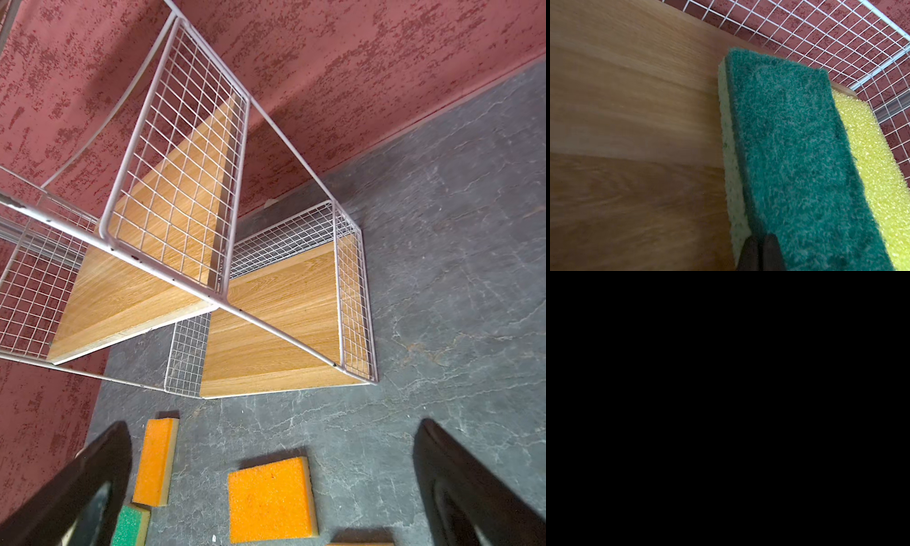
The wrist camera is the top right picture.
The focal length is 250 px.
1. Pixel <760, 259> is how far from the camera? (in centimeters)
8.6 centimeters.
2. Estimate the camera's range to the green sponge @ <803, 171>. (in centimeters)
11.5 centimeters.
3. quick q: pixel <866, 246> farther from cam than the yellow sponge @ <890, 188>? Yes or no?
No.
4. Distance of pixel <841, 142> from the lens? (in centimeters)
13.2 centimeters.
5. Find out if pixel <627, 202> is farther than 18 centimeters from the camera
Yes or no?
No.
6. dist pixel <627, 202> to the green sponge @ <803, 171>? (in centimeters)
7.3 centimeters.
